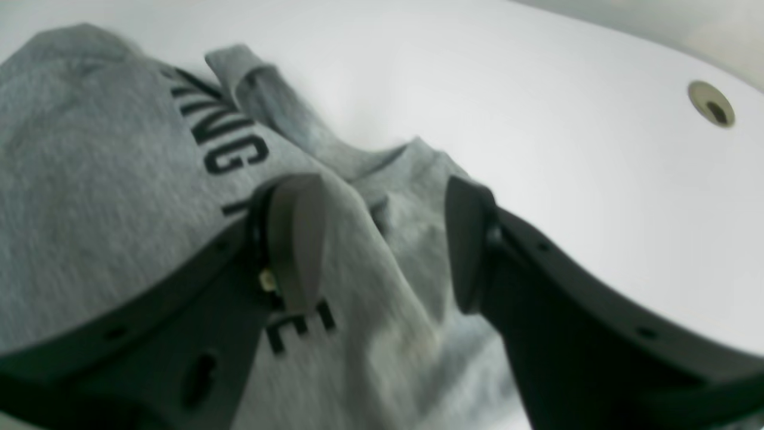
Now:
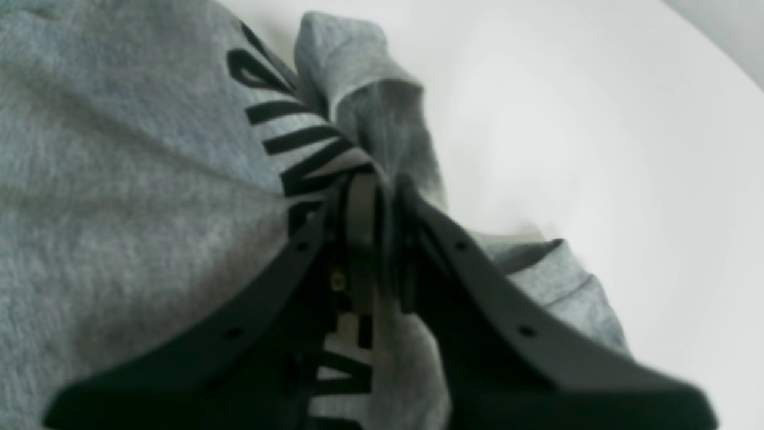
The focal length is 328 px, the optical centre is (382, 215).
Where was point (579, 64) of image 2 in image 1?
[419, 41]
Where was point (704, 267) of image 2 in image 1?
[534, 142]
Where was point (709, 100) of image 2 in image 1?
[512, 42]
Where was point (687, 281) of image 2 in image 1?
[525, 153]
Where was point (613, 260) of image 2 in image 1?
[473, 152]
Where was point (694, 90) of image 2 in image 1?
[500, 39]
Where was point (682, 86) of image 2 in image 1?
[492, 38]
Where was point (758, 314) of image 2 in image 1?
[579, 161]
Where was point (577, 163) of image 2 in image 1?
[434, 101]
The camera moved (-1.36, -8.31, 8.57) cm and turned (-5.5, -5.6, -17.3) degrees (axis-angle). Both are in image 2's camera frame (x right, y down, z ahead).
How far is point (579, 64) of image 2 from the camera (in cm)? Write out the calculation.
In image 1: (419, 41)
Lens distortion: small
With the camera's turn undone = (419, 41) rotated by (5.5, 5.6, 17.3) degrees = (514, 20)
Disparity in x = 514 - 579 = -65 px
Pixels from centre = 514 - 382 = 132 px
Depth = (focal length * move right - pixels from centre * move ahead) / disparity = (328 * (-1.36) - 132 * 8.57) / (-65) = (-446.08 - 1131.24) / (-65) = -1577.32 / (-65) = 24.3 cm
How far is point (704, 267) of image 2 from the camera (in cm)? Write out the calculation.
In image 1: (534, 142)
Lens distortion: small
With the camera's turn undone = (534, 142) rotated by (5.5, 5.6, 17.3) degrees = (599, 161)
Disparity in y = 161 - 267 = -106 px
Pixels from centre = 161 - 215 = -54 px
Depth = (focal length * move down - pixels from centre * move ahead) / disparity = (328 * (-8.31) - (-54) * 8.57) / (-106) = (-2725.68 - (-462.78)) / (-106) = -2262.9 / (-106) = 21.3 cm
